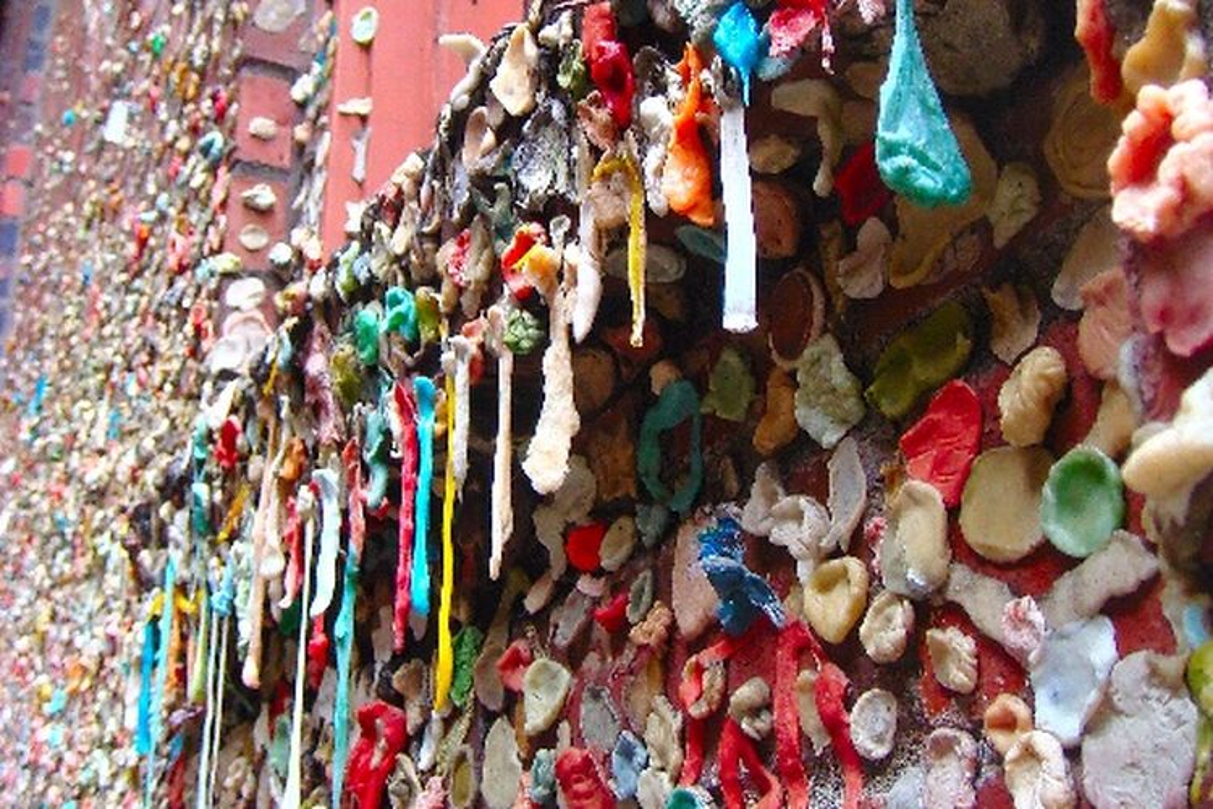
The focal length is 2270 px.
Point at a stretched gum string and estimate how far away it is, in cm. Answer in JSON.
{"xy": [447, 559], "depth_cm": 95.3}
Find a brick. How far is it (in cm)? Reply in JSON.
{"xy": [266, 107], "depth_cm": 150.1}
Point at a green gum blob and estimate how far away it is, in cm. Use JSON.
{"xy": [652, 453], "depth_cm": 92.3}
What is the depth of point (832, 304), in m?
0.83
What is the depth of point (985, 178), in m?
0.76
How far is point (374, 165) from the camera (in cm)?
133.7
